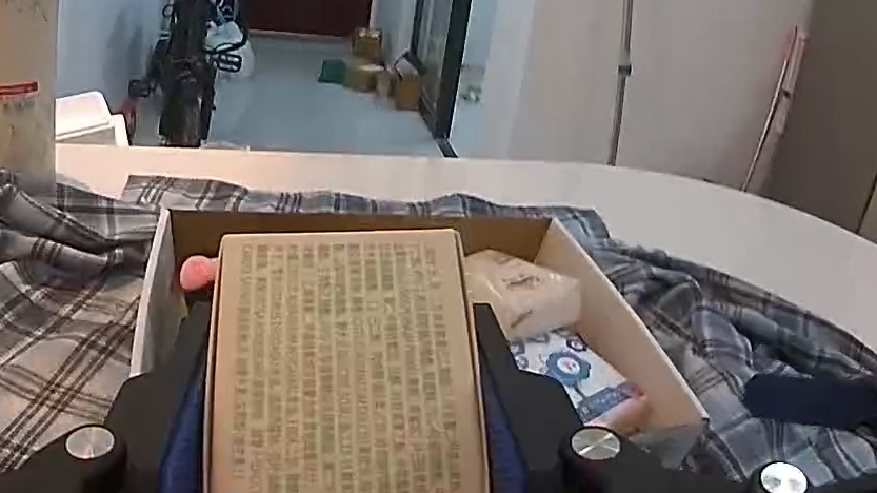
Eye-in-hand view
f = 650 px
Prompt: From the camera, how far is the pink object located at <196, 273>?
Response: Approx. 281 mm.

